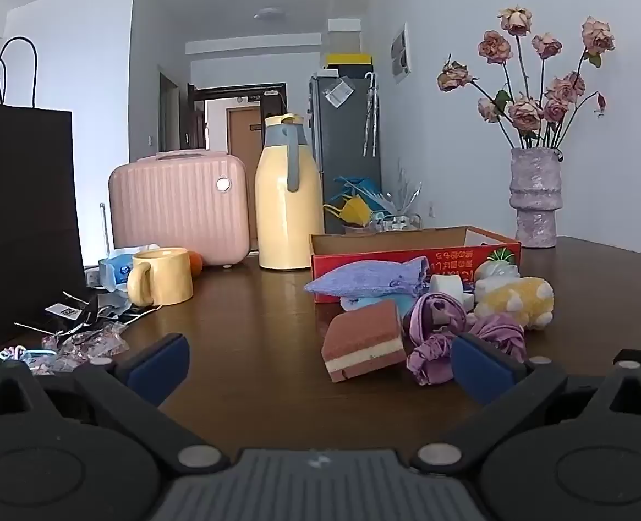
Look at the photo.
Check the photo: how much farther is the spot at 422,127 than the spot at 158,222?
148cm
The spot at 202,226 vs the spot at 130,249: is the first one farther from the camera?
Yes
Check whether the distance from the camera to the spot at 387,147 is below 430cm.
Yes
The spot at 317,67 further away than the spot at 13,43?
Yes
